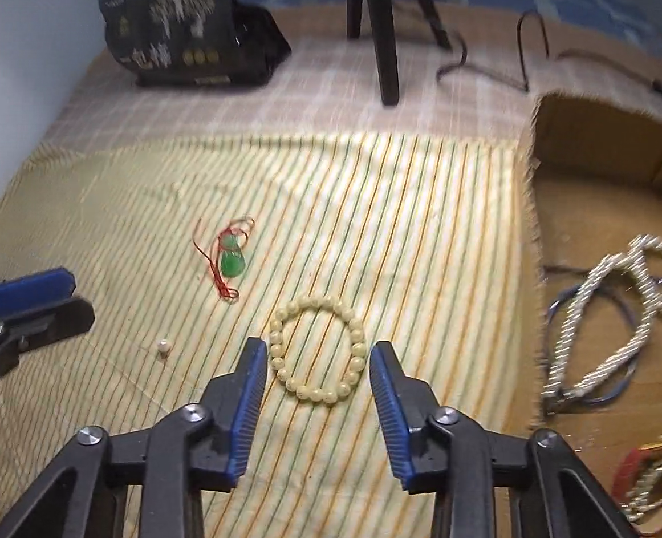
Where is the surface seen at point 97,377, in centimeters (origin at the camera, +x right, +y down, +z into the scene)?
(-17.3, 8.4, 21.1)

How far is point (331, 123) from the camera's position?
26.6cm

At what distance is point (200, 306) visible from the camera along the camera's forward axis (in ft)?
0.718

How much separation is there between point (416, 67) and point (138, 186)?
11.13 inches

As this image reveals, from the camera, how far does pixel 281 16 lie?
1.253ft

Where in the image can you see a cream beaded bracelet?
(318,350)

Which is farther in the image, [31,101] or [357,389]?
[31,101]

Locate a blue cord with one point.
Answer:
(622, 375)

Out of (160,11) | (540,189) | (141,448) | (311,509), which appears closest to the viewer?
(141,448)

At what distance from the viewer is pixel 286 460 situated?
170mm

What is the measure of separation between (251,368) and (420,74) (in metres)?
0.292

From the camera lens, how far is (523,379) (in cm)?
13.7

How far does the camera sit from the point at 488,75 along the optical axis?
263mm

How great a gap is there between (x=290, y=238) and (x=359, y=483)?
0.154 meters

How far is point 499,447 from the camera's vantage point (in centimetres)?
7.1

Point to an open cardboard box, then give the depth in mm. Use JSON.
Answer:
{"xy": [596, 133], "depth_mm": 166}

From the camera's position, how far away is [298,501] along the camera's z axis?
0.522ft

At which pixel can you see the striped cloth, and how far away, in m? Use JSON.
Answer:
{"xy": [368, 213], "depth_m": 0.222}

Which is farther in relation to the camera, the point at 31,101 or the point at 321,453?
the point at 31,101

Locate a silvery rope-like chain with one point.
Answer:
(596, 315)

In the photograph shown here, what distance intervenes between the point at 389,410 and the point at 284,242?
0.155 metres

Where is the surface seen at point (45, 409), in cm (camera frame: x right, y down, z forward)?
(-24.2, 12.5, 20.9)
